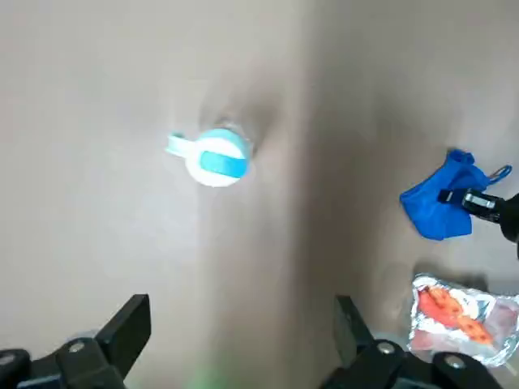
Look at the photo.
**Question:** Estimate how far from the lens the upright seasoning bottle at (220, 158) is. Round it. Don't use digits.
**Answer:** thirty-three centimetres

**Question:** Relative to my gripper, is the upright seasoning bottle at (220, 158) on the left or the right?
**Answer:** left

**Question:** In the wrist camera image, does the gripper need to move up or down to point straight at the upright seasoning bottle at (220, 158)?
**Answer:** up

